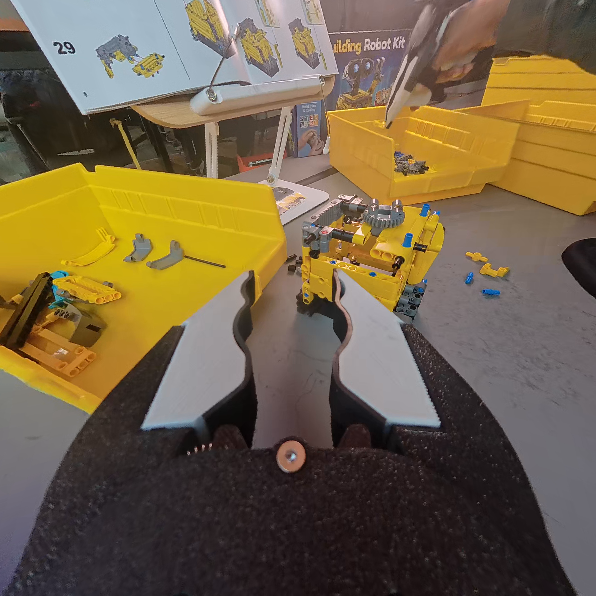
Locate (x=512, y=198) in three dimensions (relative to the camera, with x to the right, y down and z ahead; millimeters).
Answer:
(363, -169, 424)

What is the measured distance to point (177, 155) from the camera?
2164mm

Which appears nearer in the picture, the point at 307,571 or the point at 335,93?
the point at 307,571

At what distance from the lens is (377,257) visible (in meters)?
0.168

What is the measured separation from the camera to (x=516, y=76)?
57.5cm

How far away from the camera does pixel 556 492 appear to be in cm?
14.4

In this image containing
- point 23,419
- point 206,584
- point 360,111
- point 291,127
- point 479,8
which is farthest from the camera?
point 291,127

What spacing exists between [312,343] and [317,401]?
0.054m

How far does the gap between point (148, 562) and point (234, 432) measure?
24mm

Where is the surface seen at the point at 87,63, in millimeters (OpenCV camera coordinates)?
(-170, -189, 202)

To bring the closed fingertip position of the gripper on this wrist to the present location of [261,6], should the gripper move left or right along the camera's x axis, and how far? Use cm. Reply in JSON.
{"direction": "left", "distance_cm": 4.3}

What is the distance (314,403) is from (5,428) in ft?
0.752

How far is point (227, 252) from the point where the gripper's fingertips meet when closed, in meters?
0.180

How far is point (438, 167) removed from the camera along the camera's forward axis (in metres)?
0.524

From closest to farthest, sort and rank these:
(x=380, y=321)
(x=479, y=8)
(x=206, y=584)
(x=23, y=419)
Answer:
(x=206, y=584) < (x=380, y=321) < (x=23, y=419) < (x=479, y=8)

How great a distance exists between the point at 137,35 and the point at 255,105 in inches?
4.89

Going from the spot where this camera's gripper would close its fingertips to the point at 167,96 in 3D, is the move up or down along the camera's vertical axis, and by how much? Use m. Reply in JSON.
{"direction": "up", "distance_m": 0.175}

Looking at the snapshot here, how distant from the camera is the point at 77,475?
0.052 metres

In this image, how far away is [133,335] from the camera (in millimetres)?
241

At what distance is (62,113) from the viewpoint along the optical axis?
1.617 metres

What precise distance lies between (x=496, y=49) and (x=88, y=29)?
49.7cm

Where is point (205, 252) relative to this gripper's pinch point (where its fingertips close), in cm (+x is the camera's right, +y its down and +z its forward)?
(-11.9, -4.3, 16.8)

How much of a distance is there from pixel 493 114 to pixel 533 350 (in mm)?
559

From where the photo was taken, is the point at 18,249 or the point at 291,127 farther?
the point at 291,127

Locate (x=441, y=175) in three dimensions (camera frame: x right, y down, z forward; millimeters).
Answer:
(218, -185, 379)

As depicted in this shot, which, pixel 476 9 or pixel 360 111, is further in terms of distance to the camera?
pixel 360 111

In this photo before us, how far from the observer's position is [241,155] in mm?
2152
